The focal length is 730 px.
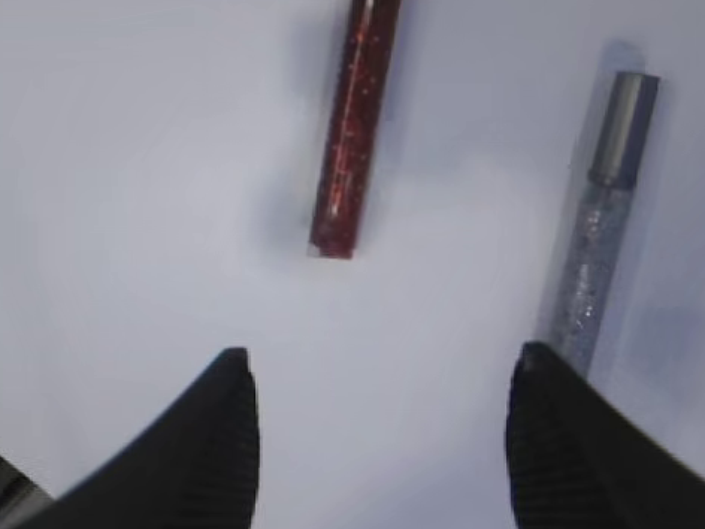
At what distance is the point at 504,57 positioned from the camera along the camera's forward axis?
0.695ft

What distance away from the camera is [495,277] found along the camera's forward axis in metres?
0.232

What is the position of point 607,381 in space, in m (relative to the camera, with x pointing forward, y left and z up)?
(0.240, -0.083, -0.038)

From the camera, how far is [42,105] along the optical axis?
226mm

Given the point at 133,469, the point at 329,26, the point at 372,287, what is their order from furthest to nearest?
the point at 372,287
the point at 329,26
the point at 133,469

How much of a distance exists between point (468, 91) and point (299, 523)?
0.521 feet

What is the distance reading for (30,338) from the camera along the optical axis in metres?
0.250

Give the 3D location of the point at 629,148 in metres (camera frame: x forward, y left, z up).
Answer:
(0.205, -0.079, 0.033)

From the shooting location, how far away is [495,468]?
253 millimetres

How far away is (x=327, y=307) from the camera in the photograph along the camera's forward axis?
23.9 cm

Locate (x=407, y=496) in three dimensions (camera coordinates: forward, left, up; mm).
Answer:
(258, -19, -79)

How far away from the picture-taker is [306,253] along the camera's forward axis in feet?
0.769

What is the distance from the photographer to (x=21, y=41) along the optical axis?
0.725ft

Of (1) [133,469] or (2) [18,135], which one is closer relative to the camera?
(1) [133,469]

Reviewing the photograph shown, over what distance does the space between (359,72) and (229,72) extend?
43 millimetres

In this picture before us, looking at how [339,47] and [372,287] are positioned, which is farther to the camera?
[372,287]

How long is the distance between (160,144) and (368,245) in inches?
2.81

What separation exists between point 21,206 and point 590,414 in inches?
7.87

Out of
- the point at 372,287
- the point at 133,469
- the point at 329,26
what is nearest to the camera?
the point at 133,469

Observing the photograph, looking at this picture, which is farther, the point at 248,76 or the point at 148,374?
the point at 148,374

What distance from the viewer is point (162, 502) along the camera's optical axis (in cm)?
7.7

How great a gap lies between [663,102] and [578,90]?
26 millimetres
